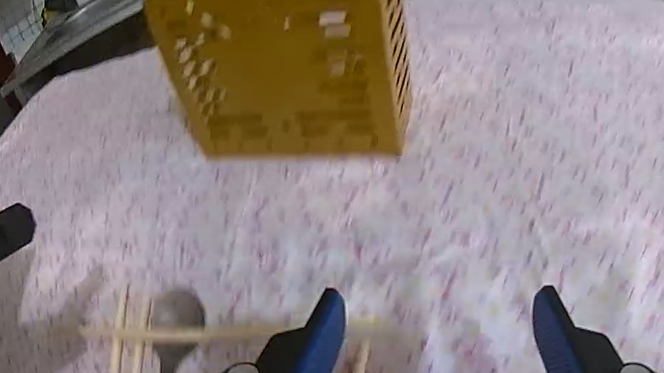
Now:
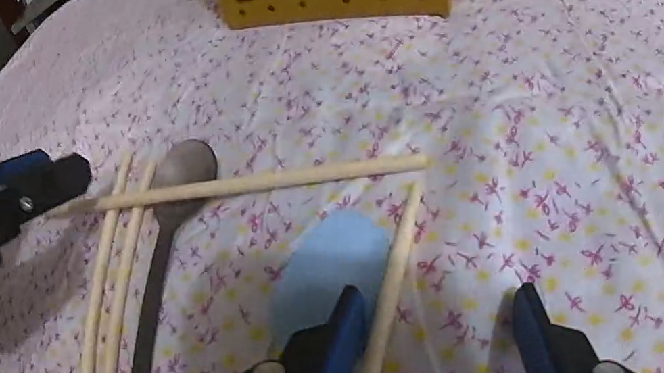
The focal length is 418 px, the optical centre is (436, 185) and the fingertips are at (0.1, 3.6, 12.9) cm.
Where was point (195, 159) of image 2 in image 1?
[185, 307]
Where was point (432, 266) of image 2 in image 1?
out of view
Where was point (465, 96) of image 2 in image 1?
[408, 257]
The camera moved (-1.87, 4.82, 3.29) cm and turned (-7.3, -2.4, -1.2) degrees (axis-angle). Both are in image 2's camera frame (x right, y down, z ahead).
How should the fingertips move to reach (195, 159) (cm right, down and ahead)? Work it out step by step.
Match in image 1: (185, 307)
Lens distortion: too large to triangulate
Depth ≈ 16.1 cm
Right of the camera ≈ -10.6 cm
Down from the camera ≈ -1.1 cm
From the fingertips = (right, down, depth) - fingertips = (-10.6, -1.1, 16.1) - (0.1, 3.6, 12.9) = (-10.7, -4.7, 3.2) cm
If I closed now, would that point be between the fingertips? no
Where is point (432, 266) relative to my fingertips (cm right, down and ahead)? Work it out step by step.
Match in image 1: out of view, so can't triangulate
Depth ≈ 13.6 cm
Right of the camera = (x - centre x) * depth / focal length = (432 - 436) * 13.6 / 418 = -0.1 cm
Down from the camera = (y - centre y) * depth / focal length = (266 - 185) * 13.6 / 418 = 2.6 cm
From the fingertips = (right, down, depth) - fingertips = (-0.1, 2.6, 13.6) - (0.1, 3.6, 12.9) = (-0.2, -1.0, 0.7) cm
If I closed now, would that point be between the fingertips? maybe
